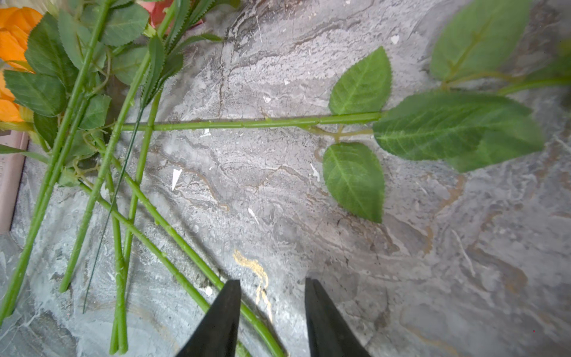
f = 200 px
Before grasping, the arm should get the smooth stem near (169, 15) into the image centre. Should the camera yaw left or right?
left

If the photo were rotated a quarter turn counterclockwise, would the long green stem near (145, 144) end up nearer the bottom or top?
bottom

